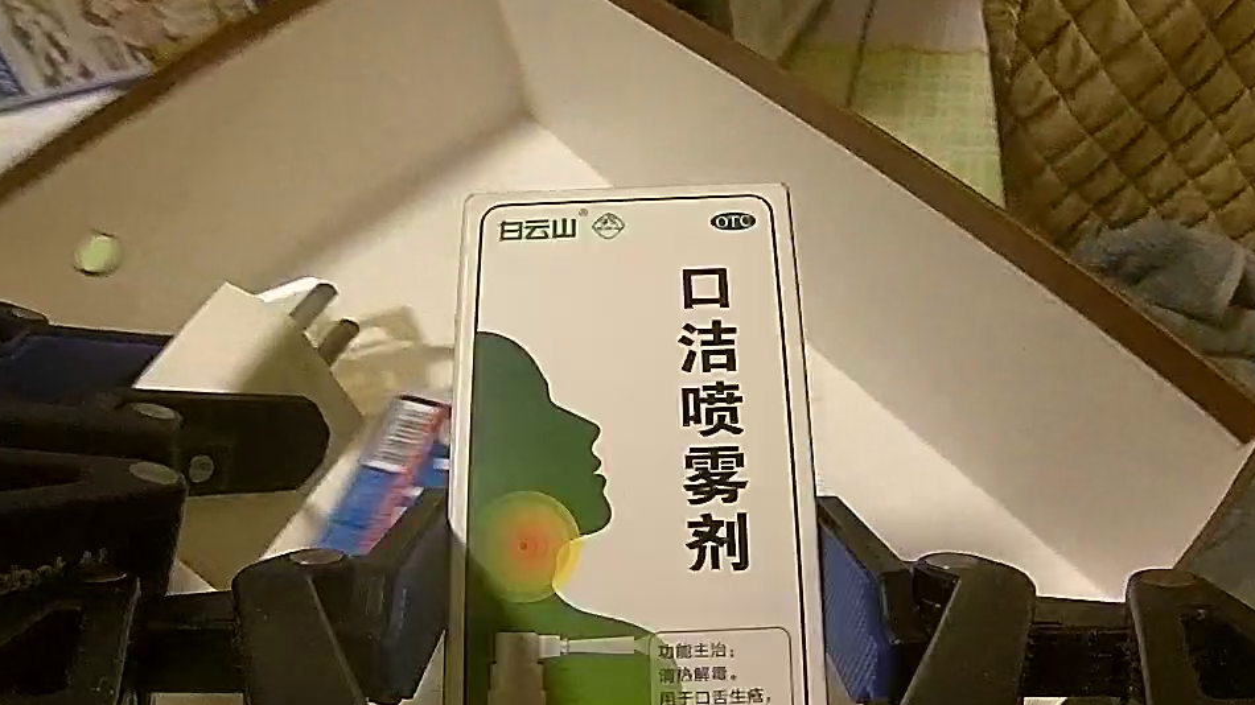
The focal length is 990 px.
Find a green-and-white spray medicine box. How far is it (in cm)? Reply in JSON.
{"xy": [637, 633], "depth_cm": 12.1}
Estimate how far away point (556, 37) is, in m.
0.37
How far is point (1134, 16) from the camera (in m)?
0.44
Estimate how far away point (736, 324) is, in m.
0.14
